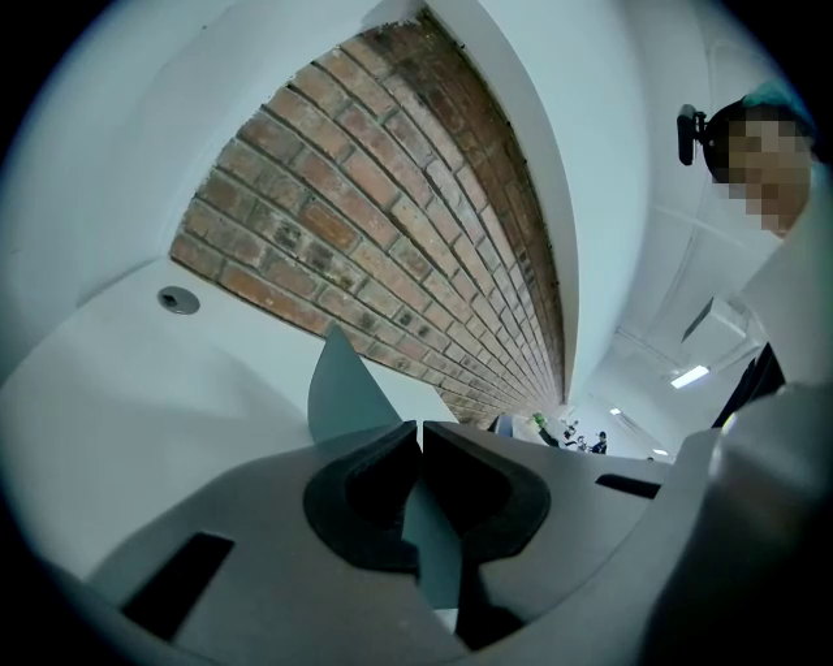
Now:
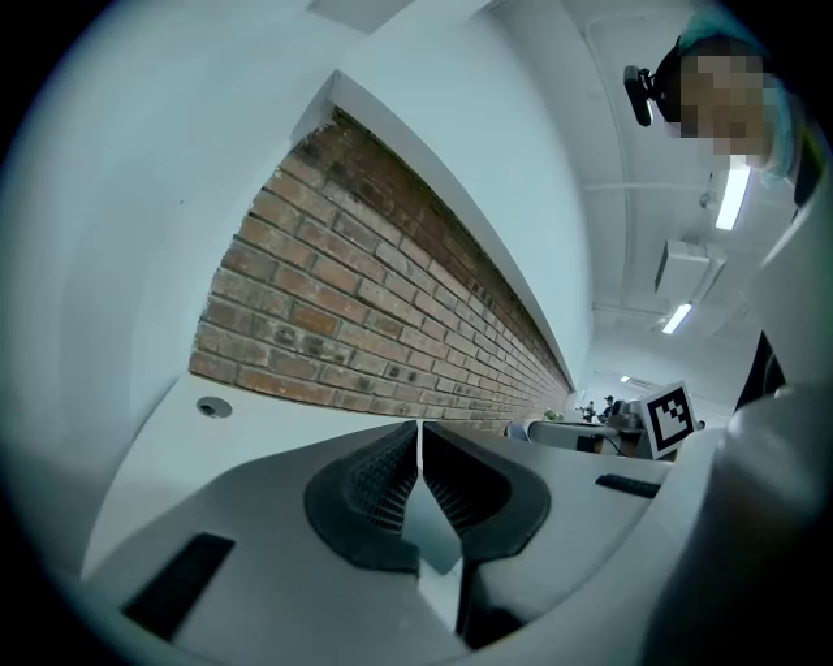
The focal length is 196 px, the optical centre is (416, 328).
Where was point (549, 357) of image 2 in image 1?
[560, 361]
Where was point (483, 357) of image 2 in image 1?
[502, 336]
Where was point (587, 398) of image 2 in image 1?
[574, 416]
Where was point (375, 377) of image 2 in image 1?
[382, 318]
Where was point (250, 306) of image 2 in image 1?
[256, 189]
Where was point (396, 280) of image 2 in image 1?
[441, 210]
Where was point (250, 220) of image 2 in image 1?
[286, 92]
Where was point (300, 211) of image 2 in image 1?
[349, 95]
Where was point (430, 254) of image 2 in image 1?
[488, 196]
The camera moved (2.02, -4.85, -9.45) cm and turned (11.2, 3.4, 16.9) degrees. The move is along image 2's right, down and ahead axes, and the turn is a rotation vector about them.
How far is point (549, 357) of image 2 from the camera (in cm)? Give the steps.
Match in image 1: (560, 361)
Lens distortion: too large to triangulate
Depth by eye ≈ 175.7 cm
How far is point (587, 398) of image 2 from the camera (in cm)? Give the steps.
Match in image 1: (574, 416)
Lens distortion: too large to triangulate
Depth by eye ≈ 402.4 cm
